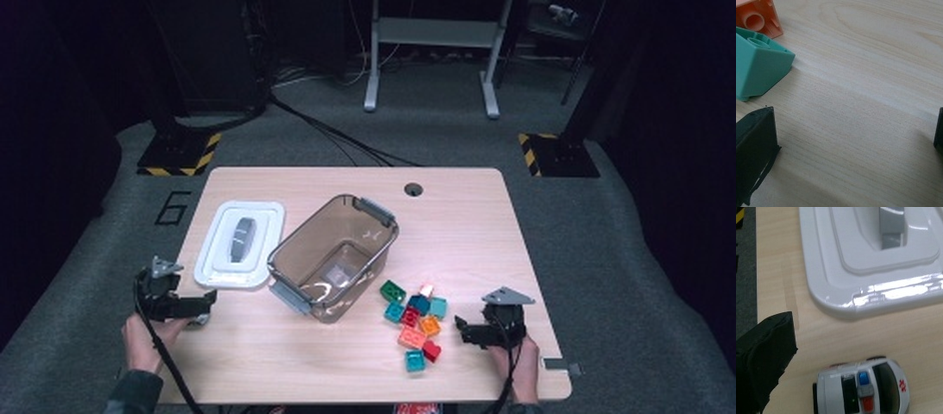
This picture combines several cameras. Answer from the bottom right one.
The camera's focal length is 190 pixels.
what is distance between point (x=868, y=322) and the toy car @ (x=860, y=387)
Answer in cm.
7.0 cm
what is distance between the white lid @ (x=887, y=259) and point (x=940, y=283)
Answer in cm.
5.4 cm
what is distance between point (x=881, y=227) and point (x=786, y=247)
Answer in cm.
10.5 cm
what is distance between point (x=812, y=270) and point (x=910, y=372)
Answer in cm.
12.5 cm
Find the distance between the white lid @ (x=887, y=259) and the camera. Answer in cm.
17.4 cm
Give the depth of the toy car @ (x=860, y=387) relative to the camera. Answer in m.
0.102 m
